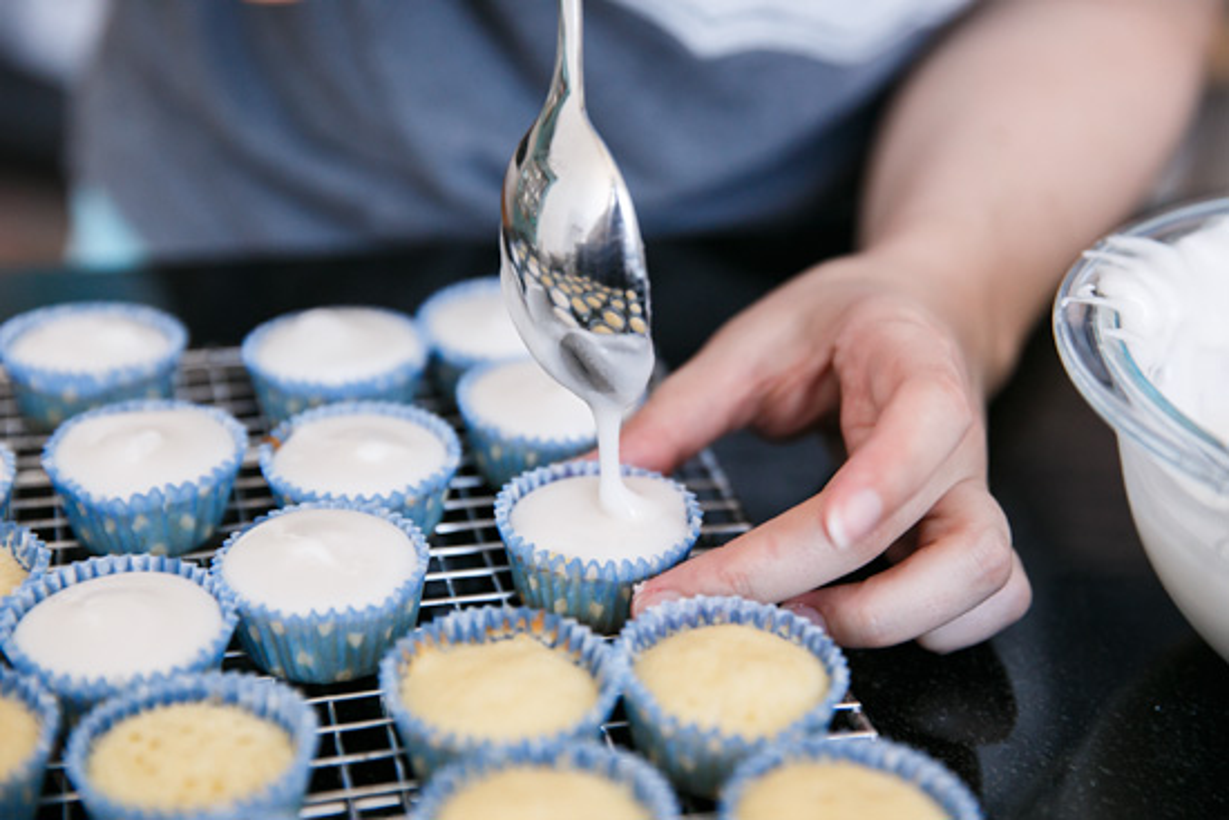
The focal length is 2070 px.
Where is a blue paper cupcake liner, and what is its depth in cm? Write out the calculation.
Position in the image: (490, 631)
Edges: (385, 702), (622, 658)
Apparent size = sqrt((622 - 385)**2 + (702 - 658)**2) = 241 px
Real size ~ 5.3 cm
Distance = focal length * real size / apparent size = 2070 * 5.3 / 241 = 45.5 cm
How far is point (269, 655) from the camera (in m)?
0.478
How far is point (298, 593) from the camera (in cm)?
47.6
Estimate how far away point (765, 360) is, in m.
0.540
